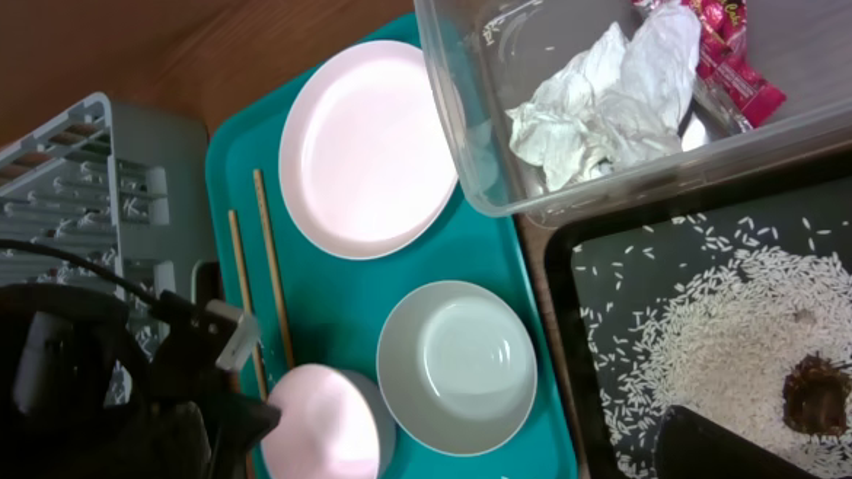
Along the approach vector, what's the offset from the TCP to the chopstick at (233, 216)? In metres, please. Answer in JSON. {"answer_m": 0.388}
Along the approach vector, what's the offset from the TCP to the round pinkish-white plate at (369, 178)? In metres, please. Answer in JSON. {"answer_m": 0.332}
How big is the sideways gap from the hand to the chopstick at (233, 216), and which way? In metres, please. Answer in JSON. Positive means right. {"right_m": -0.204}
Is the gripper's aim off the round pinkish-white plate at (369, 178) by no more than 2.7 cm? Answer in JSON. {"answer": false}
